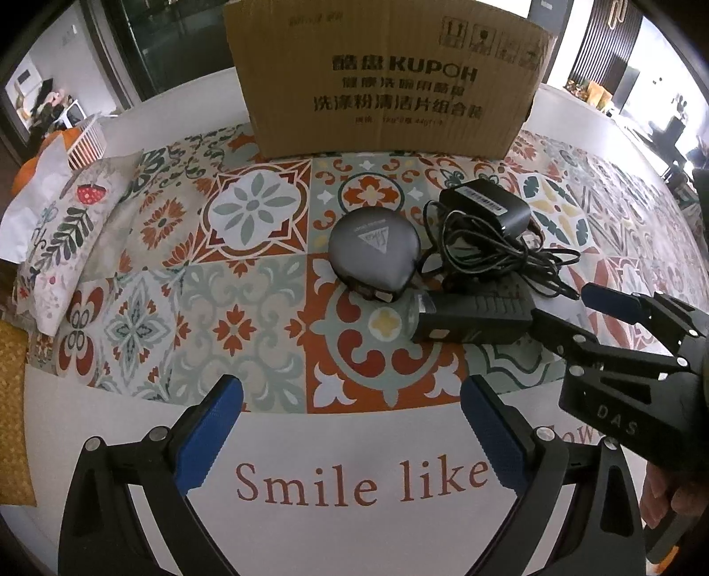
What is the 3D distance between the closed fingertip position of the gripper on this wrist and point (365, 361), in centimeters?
2.0

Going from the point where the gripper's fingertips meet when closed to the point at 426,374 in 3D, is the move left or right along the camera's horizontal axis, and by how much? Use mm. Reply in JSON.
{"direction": "right", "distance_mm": 42}

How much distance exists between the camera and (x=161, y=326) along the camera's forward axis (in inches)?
6.21

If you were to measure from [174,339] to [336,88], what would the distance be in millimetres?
207

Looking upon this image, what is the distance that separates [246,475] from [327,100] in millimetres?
251

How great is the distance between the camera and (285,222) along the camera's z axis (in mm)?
186

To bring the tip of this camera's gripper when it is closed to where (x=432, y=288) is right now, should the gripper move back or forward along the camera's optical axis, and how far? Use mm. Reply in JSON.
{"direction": "forward", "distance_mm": 34}

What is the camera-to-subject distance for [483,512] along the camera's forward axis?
0.11 m

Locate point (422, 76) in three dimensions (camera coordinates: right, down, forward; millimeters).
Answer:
(50, -157, 137)

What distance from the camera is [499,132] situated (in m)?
0.18

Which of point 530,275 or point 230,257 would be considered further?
point 230,257

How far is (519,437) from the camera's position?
0.210ft

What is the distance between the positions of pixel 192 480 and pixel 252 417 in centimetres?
7.8

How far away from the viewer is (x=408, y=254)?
146 millimetres

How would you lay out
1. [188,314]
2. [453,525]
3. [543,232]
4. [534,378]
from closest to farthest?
[453,525] → [534,378] → [188,314] → [543,232]

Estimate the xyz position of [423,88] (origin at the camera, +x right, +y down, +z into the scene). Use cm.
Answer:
(5.2, -15.4, 14.8)

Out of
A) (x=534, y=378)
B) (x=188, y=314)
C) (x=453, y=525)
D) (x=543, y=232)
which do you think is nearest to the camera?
(x=453, y=525)

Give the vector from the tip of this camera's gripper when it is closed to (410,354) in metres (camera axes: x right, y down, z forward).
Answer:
(0.033, -0.005, 0.019)

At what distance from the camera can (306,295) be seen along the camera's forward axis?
164 mm

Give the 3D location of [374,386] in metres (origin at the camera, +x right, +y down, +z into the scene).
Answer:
(0.012, 0.047, 0.144)

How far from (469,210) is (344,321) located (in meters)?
0.10

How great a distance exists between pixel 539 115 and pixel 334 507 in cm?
53.0

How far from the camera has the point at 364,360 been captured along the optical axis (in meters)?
0.15

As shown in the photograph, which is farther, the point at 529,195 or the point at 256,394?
the point at 529,195

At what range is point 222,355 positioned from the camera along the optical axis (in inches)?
5.94

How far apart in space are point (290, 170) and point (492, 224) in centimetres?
16.4

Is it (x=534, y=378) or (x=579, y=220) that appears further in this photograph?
(x=579, y=220)
